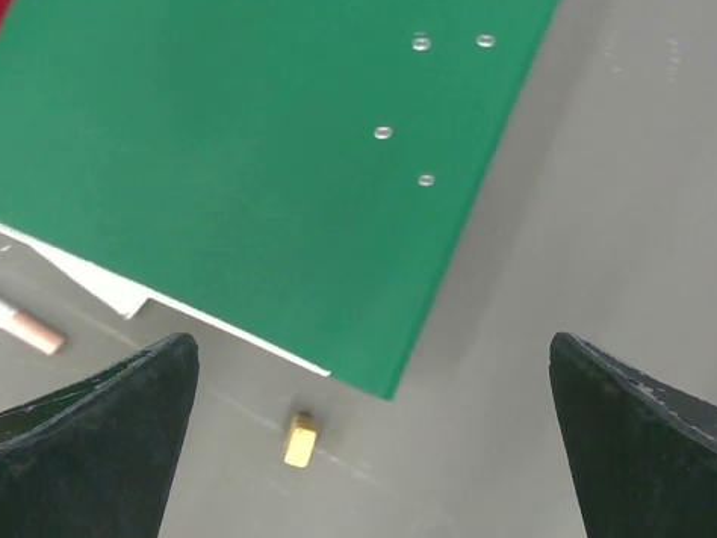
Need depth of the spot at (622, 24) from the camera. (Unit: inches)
around 15.7 in
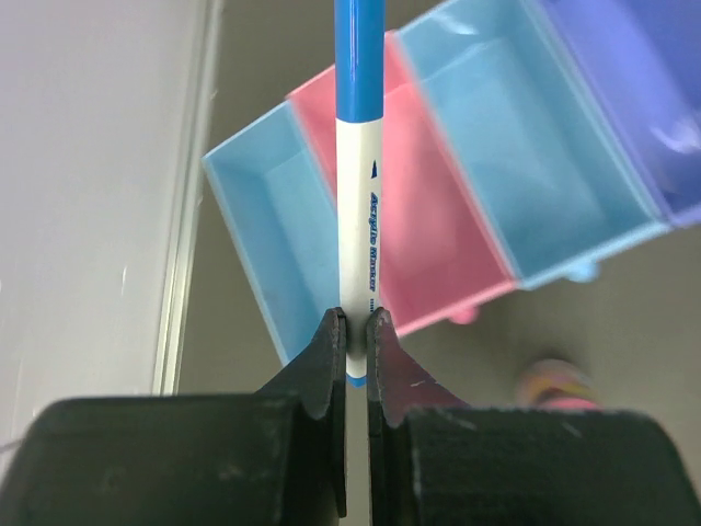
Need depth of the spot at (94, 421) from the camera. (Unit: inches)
around 1.3 in
